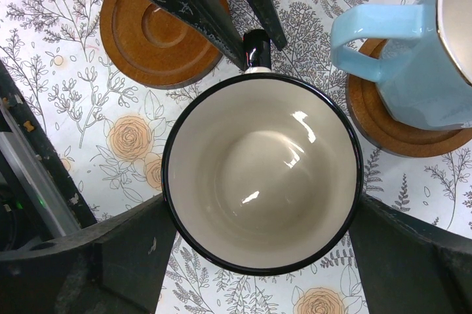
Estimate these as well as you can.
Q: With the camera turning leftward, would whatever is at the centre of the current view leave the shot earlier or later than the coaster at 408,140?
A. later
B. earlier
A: A
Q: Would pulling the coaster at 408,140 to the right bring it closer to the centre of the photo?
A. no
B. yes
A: A
